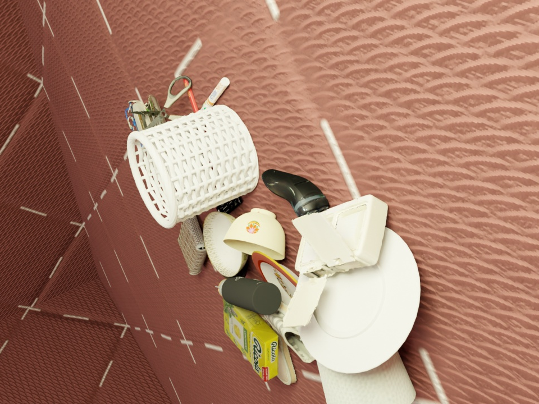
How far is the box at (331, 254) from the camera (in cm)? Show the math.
Edges: (384, 202), (285, 326)
True size ≈ 21.1 cm
Size in the image = √((384 - 285)² + (326 - 202)²) = 159 px
Focal length ≈ 520 px
Depth = focal length × true size / size in the image = 520 × 21.1 / 159 = 69.0 cm
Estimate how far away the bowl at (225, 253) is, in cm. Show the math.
Edges: (212, 211), (235, 276)
True size ≈ 14.6 cm
Size in the image = √((235 - 212)² + (276 - 211)²) = 69 px
Depth = focal length × true size / size in the image = 520 × 14.6 / 69 = 110.0 cm
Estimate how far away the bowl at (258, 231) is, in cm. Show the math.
Edges: (223, 237), (285, 237)
True size ≈ 11.5 cm
Size in the image = 285 - 223 = 62 px
Depth = focal length × true size / size in the image = 520 × 11.5 / 62 = 96.5 cm
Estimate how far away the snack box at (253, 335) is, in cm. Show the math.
Edges: (223, 302), (278, 372)
True size ≈ 19.7 cm
Size in the image = √((278 - 223)² + (372 - 302)²) = 89 px
Depth = focal length × true size / size in the image = 520 × 19.7 / 89 = 115.1 cm
